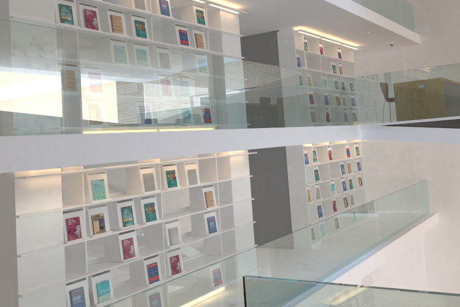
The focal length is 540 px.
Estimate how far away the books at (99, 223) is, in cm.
533.0
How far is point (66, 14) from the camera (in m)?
5.233
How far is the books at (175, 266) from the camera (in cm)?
621.5
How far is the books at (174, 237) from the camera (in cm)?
624.3
